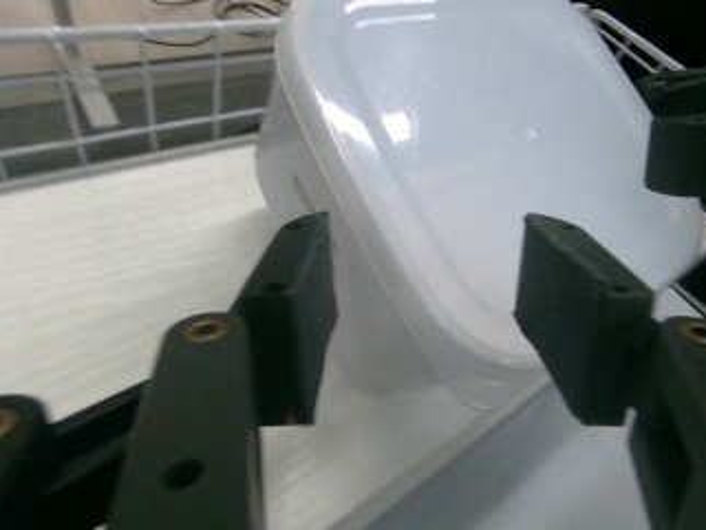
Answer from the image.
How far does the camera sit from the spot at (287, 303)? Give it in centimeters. The camera is 8.5 centimeters from the spot at (287, 303).
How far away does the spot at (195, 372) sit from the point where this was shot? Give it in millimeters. The depth is 70 millimeters.
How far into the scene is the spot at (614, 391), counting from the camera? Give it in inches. It's about 3.2 inches away.
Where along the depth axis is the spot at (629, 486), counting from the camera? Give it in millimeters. It's 361 millimeters away.
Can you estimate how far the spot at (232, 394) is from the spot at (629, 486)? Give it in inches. They're about 16.2 inches apart.
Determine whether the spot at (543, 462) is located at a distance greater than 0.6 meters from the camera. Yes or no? no
